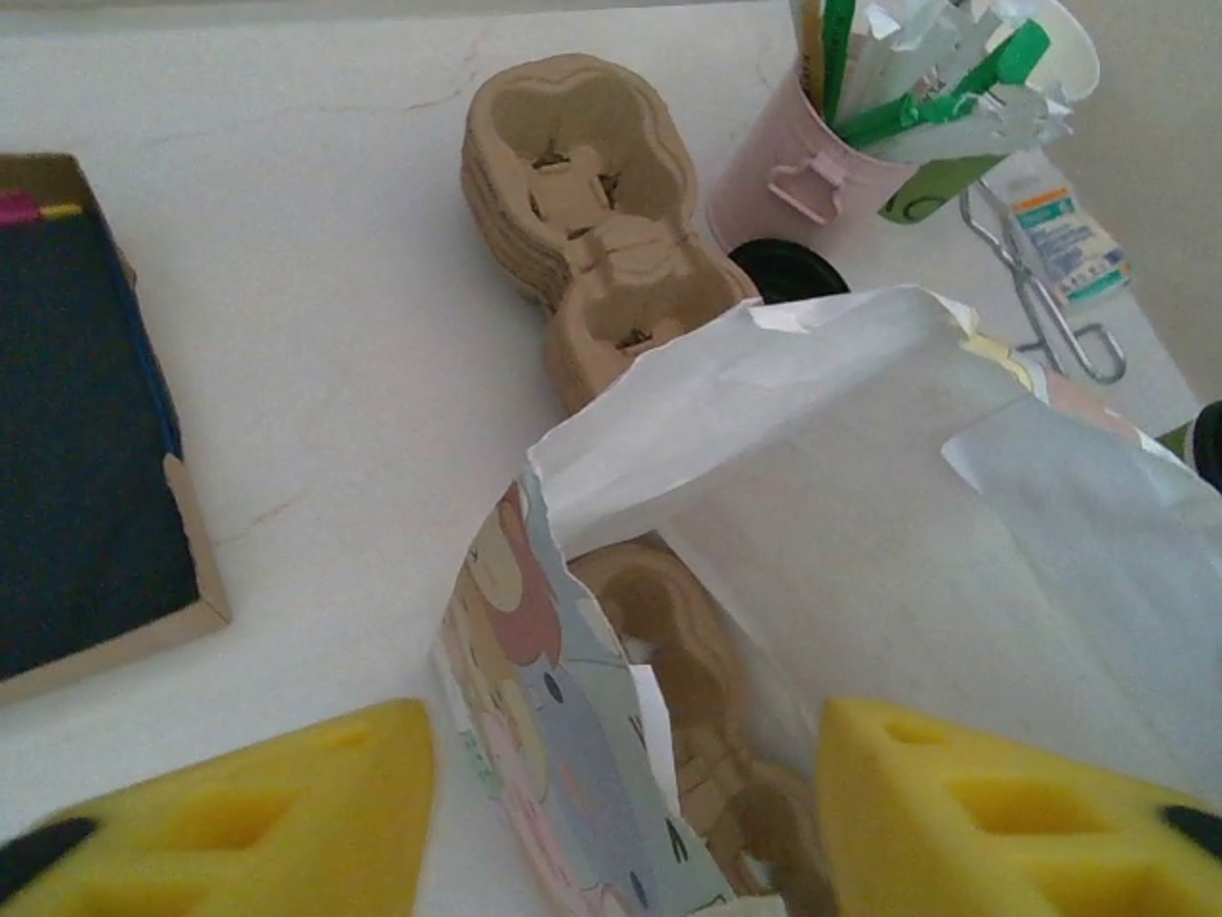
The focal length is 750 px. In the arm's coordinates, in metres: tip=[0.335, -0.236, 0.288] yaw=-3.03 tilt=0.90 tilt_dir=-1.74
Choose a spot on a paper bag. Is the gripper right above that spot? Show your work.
Paper bag: at (846, 459)
Where the gripper would land: (524, 751)
Offset right in the picture: about 0.093 m
Offset up in the picture: about 0.077 m
Picture right, in the arm's axes = (cos(yaw), sin(yaw)) = (cos(-3.03), sin(-3.03)) = (-0.994, -0.111)
Picture up, in the arm's axes = (-sin(yaw), cos(yaw)) = (0.111, -0.994)
Move = offset right * picture right + offset up * picture up = 0.093 * (-0.994, -0.111) + 0.077 * (0.111, -0.994) = (-0.084, -0.087) m
Target = tip + move = (0.335, -0.236) + (-0.084, -0.087) = (0.251, -0.323) m
Distance to move = sqrt((-0.084)^2 + (-0.087)^2) = 0.121 m
Lined up (within 0.02 m)? 0.121 >= 0.02, so no
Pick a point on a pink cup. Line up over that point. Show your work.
Pink cup: at (795, 182)
Where the gripper would land: (524, 751)
Offset right in the picture: about 0.164 m
Offset up in the picture: about 0.291 m
Picture right, in the arm's axes = (cos(yaw), sin(yaw)) = (cos(-3.03), sin(-3.03)) = (-0.994, -0.111)
Picture up, in the arm's axes = (-sin(yaw), cos(yaw)) = (0.111, -0.994)
Move = offset right * picture right + offset up * picture up = 0.164 * (-0.994, -0.111) + 0.291 * (0.111, -0.994) = (-0.131, -0.307) m
Target = tip + move = (0.335, -0.236) + (-0.131, -0.307) = (0.204, -0.543) m
Distance to move = sqrt((-0.131)^2 + (-0.307)^2) = 0.334 m
Already lined up (within 0.02 m)? 0.334 >= 0.02, so no
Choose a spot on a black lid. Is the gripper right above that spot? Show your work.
Black lid: at (787, 272)
Where the gripper would land: (524, 751)
Offset right in the picture: about 0.184 m
Offset up in the picture: about 0.270 m
Picture right, in the arm's axes = (cos(yaw), sin(yaw)) = (cos(-3.03), sin(-3.03)) = (-0.994, -0.111)
Picture up, in the arm's axes = (-sin(yaw), cos(yaw)) = (0.111, -0.994)
Move = offset right * picture right + offset up * picture up = 0.184 * (-0.994, -0.111) + 0.270 * (0.111, -0.994) = (-0.153, -0.289) m
Target = tip + move = (0.335, -0.236) + (-0.153, -0.289) = (0.182, -0.525) m
Distance to move = sqrt((-0.153)^2 + (-0.289)^2) = 0.327 m
Lined up (within 0.02 m)? 0.327 >= 0.02, so no
